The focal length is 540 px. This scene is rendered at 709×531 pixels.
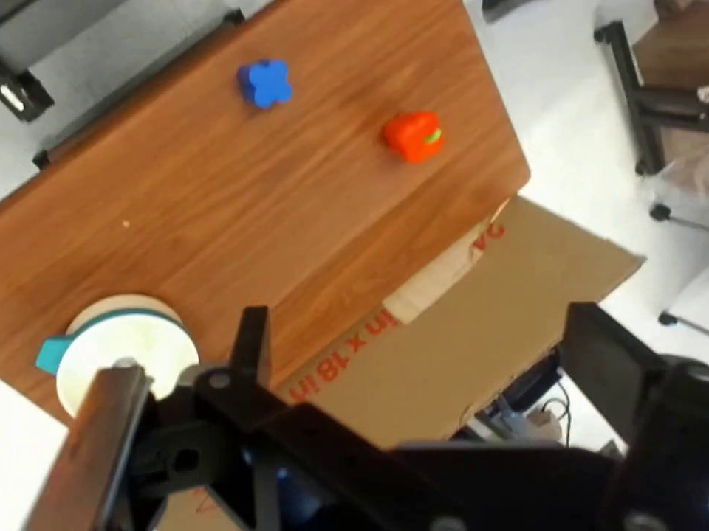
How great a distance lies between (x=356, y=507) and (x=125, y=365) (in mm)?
438

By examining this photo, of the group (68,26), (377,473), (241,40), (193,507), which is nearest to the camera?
(377,473)

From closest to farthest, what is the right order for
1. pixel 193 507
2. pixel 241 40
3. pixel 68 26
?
pixel 68 26 < pixel 241 40 < pixel 193 507

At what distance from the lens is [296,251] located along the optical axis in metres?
0.583

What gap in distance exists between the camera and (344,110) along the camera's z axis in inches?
21.50

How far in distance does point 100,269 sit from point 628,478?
50.4 cm

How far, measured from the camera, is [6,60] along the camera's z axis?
0.417 metres

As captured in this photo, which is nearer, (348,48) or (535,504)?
(535,504)

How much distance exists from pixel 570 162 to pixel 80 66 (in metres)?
1.448

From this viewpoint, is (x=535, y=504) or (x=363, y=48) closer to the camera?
(x=535, y=504)

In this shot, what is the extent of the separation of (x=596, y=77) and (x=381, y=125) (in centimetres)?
140.4

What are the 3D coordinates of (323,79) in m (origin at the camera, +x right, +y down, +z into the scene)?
(-0.030, -0.181, 0.524)

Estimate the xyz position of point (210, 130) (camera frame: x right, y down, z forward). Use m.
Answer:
(-0.134, -0.125, 0.497)

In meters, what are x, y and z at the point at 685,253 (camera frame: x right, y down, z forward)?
(1.317, -0.049, 2.243)

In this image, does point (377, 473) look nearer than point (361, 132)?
Yes

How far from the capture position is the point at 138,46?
1.073 m

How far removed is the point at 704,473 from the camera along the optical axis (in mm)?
86

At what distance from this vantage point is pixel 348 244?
23.94 inches

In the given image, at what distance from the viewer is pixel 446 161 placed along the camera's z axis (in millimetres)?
622

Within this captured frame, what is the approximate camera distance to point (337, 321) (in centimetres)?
64.2

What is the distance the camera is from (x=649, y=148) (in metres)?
1.835

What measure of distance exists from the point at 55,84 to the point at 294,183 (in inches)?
29.97

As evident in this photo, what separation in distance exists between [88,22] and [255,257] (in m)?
0.258
